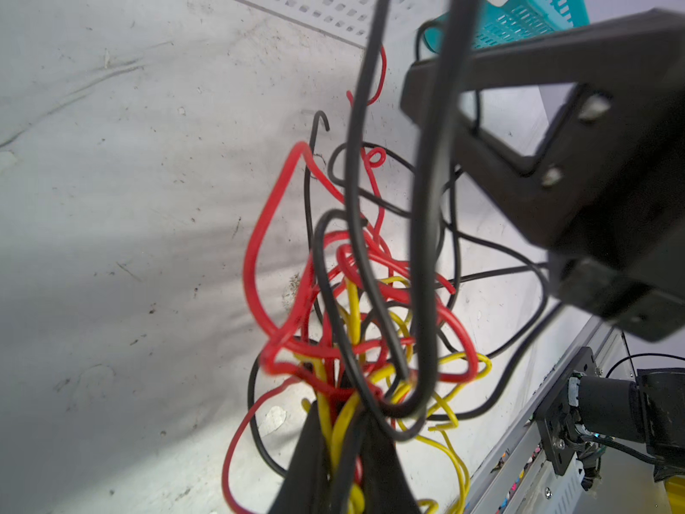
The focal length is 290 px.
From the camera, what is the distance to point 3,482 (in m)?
0.11

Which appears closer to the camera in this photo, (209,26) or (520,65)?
(520,65)

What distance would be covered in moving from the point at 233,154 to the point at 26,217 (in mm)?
95

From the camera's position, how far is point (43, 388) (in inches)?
4.54

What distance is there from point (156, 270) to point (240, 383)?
0.07m

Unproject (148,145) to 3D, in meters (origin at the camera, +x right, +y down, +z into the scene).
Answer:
(-0.100, -0.054, 0.150)

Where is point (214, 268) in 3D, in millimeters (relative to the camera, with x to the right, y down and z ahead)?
(-70, 6, 158)

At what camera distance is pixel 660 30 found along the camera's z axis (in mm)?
69

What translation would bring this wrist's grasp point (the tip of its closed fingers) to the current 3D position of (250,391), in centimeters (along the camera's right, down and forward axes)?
(-5.0, 1.8, 6.4)

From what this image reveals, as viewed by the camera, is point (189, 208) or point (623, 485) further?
point (623, 485)

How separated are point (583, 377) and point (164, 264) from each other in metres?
0.48

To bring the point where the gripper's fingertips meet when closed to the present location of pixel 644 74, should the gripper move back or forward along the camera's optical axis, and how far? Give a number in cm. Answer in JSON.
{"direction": "back", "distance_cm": 2.4}

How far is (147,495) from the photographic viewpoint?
0.13 metres

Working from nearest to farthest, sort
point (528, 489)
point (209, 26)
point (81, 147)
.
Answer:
point (81, 147) → point (209, 26) → point (528, 489)

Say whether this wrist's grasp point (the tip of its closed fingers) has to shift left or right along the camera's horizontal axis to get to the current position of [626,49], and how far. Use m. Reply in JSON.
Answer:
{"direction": "right", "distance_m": 0.072}

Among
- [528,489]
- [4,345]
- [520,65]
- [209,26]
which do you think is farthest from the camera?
[528,489]

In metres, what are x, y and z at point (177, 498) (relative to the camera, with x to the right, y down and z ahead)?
(-0.075, 0.102, 0.133)

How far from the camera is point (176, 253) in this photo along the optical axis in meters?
0.15

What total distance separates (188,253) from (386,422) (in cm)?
12.7

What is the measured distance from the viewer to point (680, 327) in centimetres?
8.0

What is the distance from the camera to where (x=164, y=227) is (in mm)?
148

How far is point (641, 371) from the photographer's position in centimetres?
32.5

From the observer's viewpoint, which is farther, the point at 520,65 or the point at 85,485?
the point at 85,485

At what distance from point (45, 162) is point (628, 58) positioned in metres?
0.21

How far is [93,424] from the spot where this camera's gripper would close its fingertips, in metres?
0.11

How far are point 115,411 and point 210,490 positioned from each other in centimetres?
5.7

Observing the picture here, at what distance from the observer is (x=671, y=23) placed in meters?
0.07
